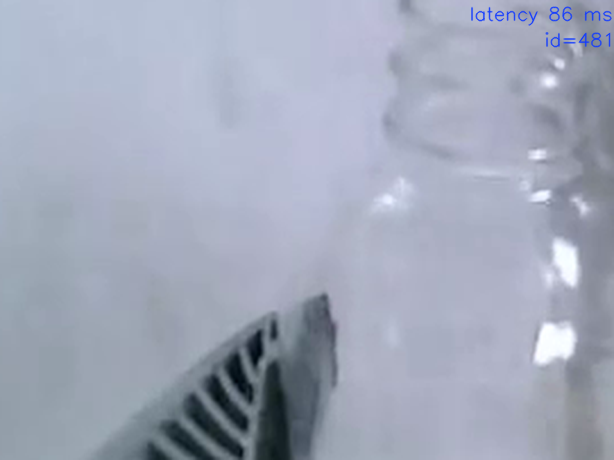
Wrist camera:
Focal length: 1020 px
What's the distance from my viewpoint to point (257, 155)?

26.5 centimeters

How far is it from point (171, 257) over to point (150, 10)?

7.1 centimeters

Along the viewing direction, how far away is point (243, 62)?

27.4 centimeters

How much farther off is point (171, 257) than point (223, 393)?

14.3 centimeters

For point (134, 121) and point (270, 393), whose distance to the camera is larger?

Point (134, 121)

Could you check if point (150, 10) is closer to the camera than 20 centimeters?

Nope

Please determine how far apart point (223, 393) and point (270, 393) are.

0.6 centimeters

